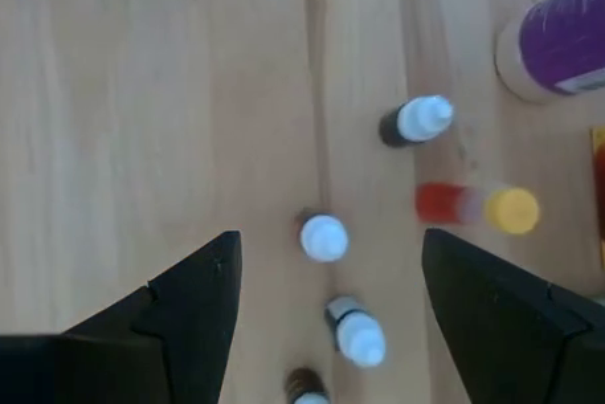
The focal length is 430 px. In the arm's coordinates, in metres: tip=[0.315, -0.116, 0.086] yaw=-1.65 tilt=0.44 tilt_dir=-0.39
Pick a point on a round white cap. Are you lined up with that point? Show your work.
Round white cap: pixel (323, 237)
Where the gripper would land: (285, 225)
Error right in the image ≈ 0.009 m
Error up in the image ≈ -0.002 m
Image right, in the arm's axes = (cos(yaw), sin(yaw)) = (cos(-1.65), sin(-1.65)) = (-0.079, -0.997)
Image up, in the arm's axes = (-sin(yaw), cos(yaw)) = (0.997, -0.079)
Move = error right * image right + error up * image up = 0.009 * (-0.079, -0.997) + (-0.002) * (0.997, -0.079) = (-0.003, -0.009) m
New position = tip + move = (0.315, -0.116) + (-0.003, -0.009) = (0.312, -0.125) m
Distance to move = sqrt((-0.003)^2 + (-0.009)^2) = 0.009 m
Lined up (within 0.02 m)? 0.009 < 0.02, so yes
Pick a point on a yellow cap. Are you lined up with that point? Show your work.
Yellow cap: pixel (512, 209)
Where the gripper would land: (285, 225)
Error right in the image ≈ 0.070 m
Error up in the image ≈ 0.008 m
Image right, in the arm's axes = (cos(yaw), sin(yaw)) = (cos(-1.65), sin(-1.65)) = (-0.079, -0.997)
Image up, in the arm's axes = (-sin(yaw), cos(yaw)) = (0.997, -0.079)
Move = error right * image right + error up * image up = 0.070 * (-0.079, -0.997) + 0.008 * (0.997, -0.079) = (0.002, -0.070) m
New position = tip + move = (0.315, -0.116) + (0.002, -0.070) = (0.317, -0.186) m
Distance to move = sqrt(0.002^2 + (-0.070)^2) = 0.070 m
Lined up (within 0.02 m)? 0.070 >= 0.02, so no
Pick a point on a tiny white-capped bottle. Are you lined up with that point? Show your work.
Tiny white-capped bottle: pixel (415, 123)
Where the gripper would land: (285, 225)
Error right in the image ≈ 0.048 m
Error up in the image ≈ 0.042 m
Image right, in the arm's axes = (cos(yaw), sin(yaw)) = (cos(-1.65), sin(-1.65)) = (-0.079, -0.997)
Image up, in the arm's axes = (-sin(yaw), cos(yaw)) = (0.997, -0.079)
Move = error right * image right + error up * image up = 0.048 * (-0.079, -0.997) + 0.042 * (0.997, -0.079) = (0.038, -0.051) m
New position = tip + move = (0.315, -0.116) + (0.038, -0.051) = (0.353, -0.167) m
Distance to move = sqrt(0.038^2 + (-0.051)^2) = 0.064 m
Lined up (within 0.02 m)? 0.064 >= 0.02, so no
